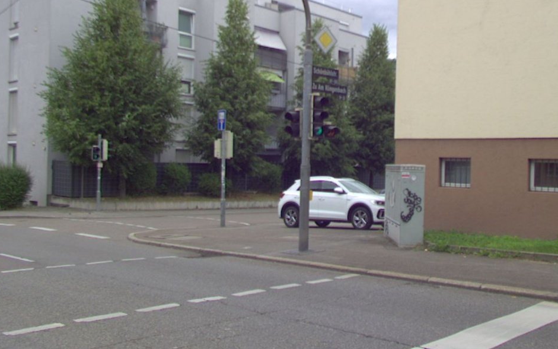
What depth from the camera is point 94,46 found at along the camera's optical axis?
30.5 m

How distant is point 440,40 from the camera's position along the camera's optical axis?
47.3ft

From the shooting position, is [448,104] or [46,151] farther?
[46,151]

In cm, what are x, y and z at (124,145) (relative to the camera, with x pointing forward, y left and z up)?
(2811, 714, 133)

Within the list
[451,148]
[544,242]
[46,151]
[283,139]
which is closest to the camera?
[544,242]

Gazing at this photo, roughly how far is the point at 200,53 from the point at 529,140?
87.4 ft

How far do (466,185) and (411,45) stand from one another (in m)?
3.78

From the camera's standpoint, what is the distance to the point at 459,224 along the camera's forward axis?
14.1 meters

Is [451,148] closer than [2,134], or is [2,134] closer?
[451,148]

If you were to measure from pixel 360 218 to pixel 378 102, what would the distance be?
23063 mm

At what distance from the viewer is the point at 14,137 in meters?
31.7

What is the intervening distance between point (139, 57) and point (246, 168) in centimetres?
906

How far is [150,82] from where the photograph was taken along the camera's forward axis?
90.8ft

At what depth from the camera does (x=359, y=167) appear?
42475 millimetres

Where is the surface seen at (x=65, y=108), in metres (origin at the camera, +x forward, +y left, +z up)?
(27.76, 9.73, 2.95)

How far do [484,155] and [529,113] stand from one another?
1.40 meters

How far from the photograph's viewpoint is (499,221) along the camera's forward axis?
43.9 feet

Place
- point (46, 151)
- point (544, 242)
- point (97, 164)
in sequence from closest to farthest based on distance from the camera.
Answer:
point (544, 242)
point (97, 164)
point (46, 151)

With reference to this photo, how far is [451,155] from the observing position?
14237 millimetres

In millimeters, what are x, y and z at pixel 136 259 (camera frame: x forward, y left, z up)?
(11782, 2767, -1606)

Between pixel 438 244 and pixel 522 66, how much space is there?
4.80 metres

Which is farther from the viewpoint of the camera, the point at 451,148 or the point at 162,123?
the point at 162,123

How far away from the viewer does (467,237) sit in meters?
12.6
